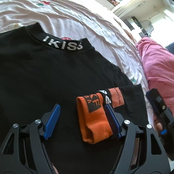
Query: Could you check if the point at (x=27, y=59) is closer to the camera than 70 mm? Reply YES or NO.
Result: NO
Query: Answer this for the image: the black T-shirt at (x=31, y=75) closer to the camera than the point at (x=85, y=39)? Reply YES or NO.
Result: YES
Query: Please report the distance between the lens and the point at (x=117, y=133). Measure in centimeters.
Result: approx. 6.6 cm
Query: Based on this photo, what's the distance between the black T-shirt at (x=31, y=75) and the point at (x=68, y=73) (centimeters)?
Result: approx. 6.2 cm
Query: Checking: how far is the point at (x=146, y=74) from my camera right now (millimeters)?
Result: approx. 471 mm
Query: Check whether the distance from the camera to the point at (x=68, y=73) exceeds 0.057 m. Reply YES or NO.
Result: YES
